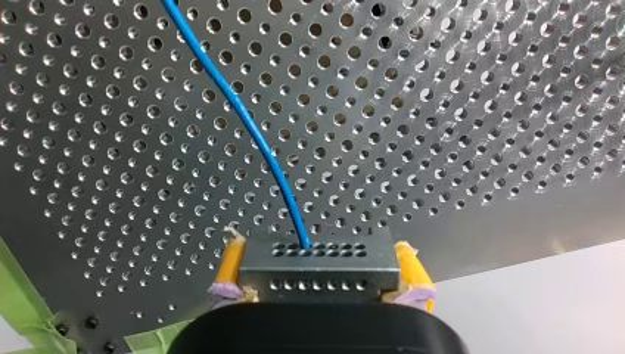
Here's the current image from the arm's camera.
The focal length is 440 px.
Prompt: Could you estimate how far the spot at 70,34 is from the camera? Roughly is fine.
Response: Estimated at 281 millimetres.

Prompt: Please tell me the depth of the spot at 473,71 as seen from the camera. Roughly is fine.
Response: Looks like 292 millimetres.

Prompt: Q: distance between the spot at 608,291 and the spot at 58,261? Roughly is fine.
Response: I get 454 millimetres.

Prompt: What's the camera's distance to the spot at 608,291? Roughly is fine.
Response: Roughly 374 millimetres.

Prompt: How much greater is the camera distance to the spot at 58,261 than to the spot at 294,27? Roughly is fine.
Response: 79 millimetres behind.

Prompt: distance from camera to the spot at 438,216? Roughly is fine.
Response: Maybe 340 millimetres.

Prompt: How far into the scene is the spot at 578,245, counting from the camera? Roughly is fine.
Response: Somewhere near 353 millimetres.

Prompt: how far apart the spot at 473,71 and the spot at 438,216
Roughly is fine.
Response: Roughly 109 millimetres in a straight line.

